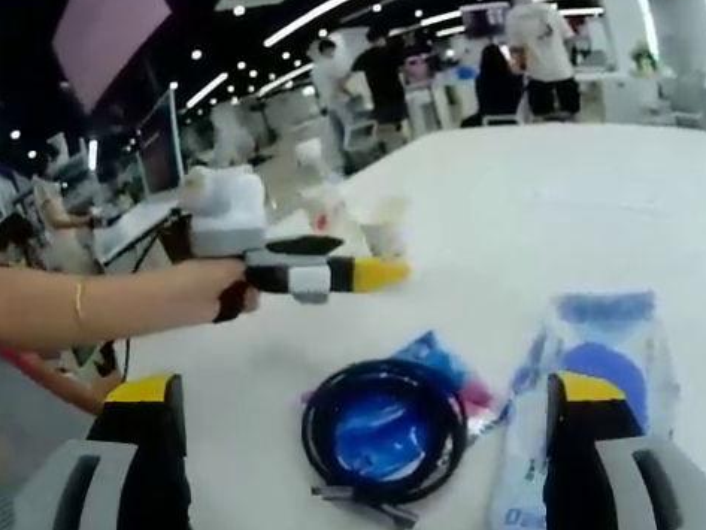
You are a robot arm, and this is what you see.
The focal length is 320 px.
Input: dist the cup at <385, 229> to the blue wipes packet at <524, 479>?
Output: 0.271 m
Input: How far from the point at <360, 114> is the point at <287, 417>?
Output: 3.514 m
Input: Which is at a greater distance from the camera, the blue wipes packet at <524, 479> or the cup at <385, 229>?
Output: the cup
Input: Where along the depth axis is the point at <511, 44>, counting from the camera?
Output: 1.845 m
